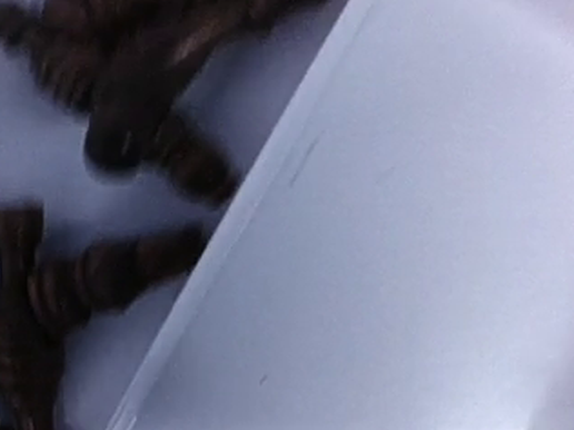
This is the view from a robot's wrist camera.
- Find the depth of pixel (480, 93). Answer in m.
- 0.138 meters
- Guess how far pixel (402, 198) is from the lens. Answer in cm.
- 14.0 centimeters
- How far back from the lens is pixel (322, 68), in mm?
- 139 millimeters
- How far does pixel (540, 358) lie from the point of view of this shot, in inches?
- 5.5 inches
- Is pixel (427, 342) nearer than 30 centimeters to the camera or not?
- Yes
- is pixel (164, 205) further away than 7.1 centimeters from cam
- Yes
